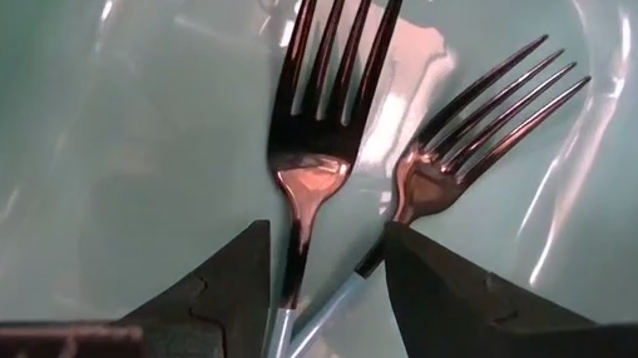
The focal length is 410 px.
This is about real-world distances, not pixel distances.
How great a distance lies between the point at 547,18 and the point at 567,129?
3.3 centimetres

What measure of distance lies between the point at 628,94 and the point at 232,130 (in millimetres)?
121

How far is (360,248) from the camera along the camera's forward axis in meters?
0.118

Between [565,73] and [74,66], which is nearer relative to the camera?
[74,66]

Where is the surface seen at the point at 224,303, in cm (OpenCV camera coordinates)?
(-1.5, 1.9, 6.2)

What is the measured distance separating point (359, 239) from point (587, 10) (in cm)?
9.5

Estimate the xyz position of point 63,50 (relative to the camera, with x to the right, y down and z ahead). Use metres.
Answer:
(-0.064, -0.032, 0.096)

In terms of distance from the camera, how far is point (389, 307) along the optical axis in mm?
120

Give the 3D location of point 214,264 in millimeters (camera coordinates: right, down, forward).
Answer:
(-20, 16, 76)

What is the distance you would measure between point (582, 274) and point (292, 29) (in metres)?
0.117

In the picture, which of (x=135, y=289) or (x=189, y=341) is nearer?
(x=189, y=341)

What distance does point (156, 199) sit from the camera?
106 mm

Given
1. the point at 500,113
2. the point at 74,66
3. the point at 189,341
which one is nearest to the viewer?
the point at 189,341

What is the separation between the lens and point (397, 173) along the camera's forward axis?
11.7 cm

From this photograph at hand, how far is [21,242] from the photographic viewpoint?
10.1 centimetres

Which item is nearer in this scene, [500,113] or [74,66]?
[74,66]

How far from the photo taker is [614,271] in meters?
0.135

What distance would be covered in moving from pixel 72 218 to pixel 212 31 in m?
0.062

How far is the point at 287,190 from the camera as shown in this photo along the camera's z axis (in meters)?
0.112

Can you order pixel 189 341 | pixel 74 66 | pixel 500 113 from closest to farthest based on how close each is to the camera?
pixel 189 341 < pixel 74 66 < pixel 500 113

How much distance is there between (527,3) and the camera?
118 millimetres

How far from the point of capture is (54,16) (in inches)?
3.73
